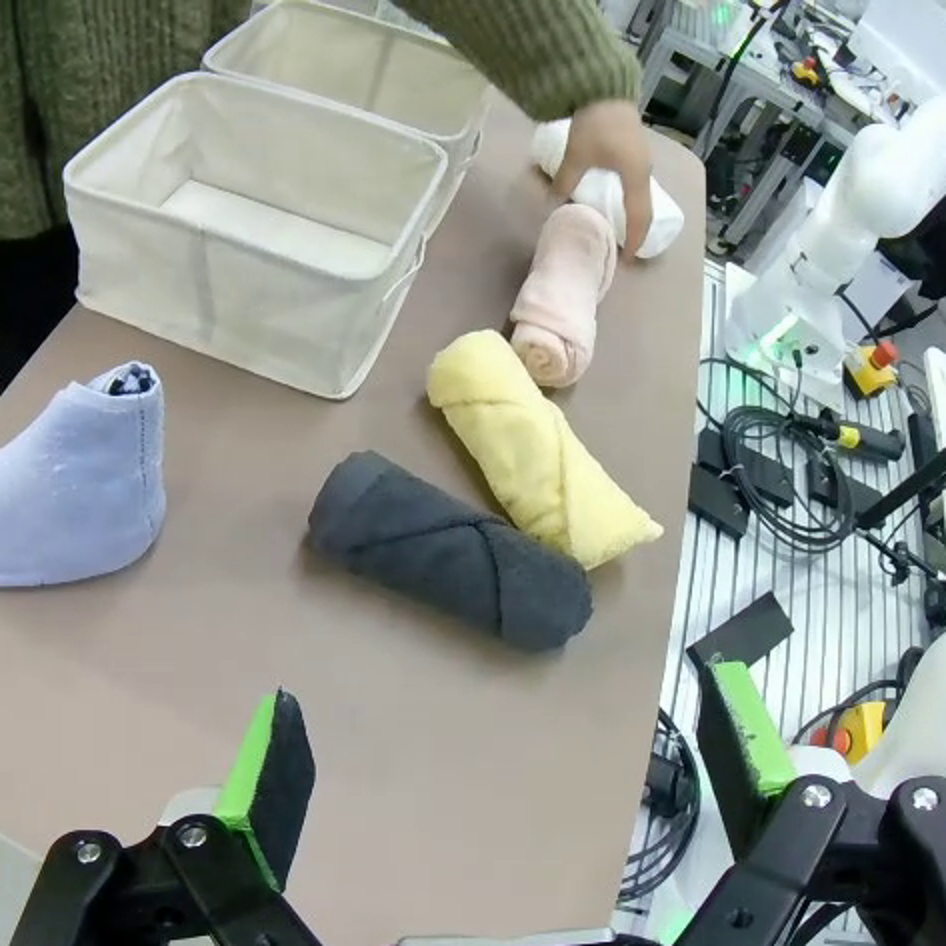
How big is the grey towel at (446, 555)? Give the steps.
Real span ≈ 20.7 cm
Endpoints: (321, 490), (583, 627)
Span in the image = √((583 - 321)² + (627 - 490)²) = 296 px
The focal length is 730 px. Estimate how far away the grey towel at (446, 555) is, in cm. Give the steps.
Distance = focal length × real span / span in the image = 730 × 20.7 / 296 = 51.1 cm
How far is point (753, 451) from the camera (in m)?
0.913
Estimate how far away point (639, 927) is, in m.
0.566
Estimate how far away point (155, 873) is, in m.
0.092
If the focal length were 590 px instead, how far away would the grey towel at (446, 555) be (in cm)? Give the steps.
Distance = focal length × real span / span in the image = 590 × 20.7 / 296 = 41.3 cm
